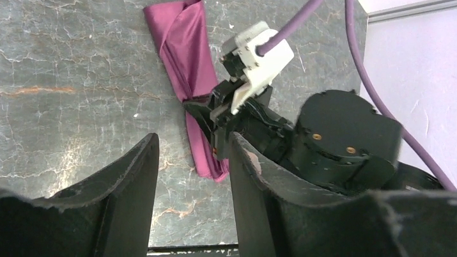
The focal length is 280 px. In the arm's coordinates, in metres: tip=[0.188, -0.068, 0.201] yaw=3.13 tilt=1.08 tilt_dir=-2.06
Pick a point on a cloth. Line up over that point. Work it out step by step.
Cloth: at (175, 18)
Where the gripper would land: (76, 125)
Offset right in the image ≈ 0.121 m
Offset up in the image ≈ 0.136 m
Image right, in the arm's axes = (cos(yaw), sin(yaw)) = (cos(3.13), sin(3.13)) = (-1.000, 0.012)
Image up, in the arm's axes = (-sin(yaw), cos(yaw)) = (-0.012, -1.000)
Move = offset right × image right + offset up × image up = 0.121 × (-1.000, 0.012) + 0.136 × (-0.012, -1.000) = (-0.123, -0.135) m
Goal = tip + move = (0.188, -0.068) + (-0.123, -0.135) = (0.065, -0.203) m
Distance to move = √((-0.123)² + (-0.135)²) = 0.183 m
Lined up before the move (within 0.02 m)? 0.183 ≥ 0.02, so no
